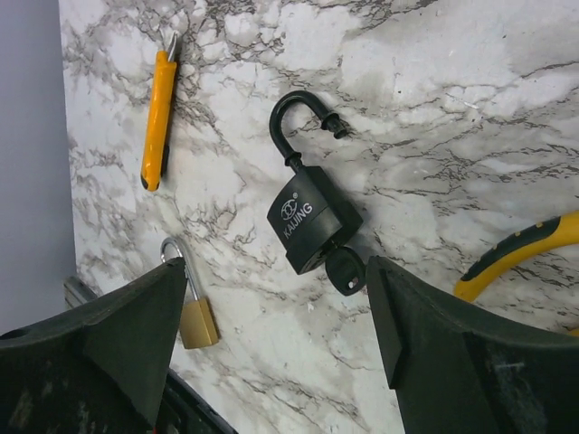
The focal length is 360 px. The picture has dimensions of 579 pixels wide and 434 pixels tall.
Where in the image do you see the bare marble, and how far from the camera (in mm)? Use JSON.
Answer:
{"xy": [281, 363], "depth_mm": 291}

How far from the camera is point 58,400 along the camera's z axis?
0.216 feet

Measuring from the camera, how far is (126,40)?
377 millimetres

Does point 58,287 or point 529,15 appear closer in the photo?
point 529,15

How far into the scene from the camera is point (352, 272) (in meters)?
0.209

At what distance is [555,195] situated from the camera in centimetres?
15.6

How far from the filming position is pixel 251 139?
27.6 cm

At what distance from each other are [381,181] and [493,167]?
0.060 metres

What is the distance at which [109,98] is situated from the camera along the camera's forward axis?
42.2 cm

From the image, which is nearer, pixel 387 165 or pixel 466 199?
pixel 466 199

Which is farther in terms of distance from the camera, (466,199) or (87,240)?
(87,240)

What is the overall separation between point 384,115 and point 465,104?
0.142 feet

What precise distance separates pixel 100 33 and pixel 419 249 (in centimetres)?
43.6

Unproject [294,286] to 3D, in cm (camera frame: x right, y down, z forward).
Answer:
(0.2, 5.0, 26.8)

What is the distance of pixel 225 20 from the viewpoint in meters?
0.274

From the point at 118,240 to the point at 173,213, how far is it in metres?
0.148

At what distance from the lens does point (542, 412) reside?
0.174 ft

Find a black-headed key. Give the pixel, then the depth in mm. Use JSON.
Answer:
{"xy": [346, 269], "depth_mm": 212}

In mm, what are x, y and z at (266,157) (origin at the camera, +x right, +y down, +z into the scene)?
(-20, -47, 268)
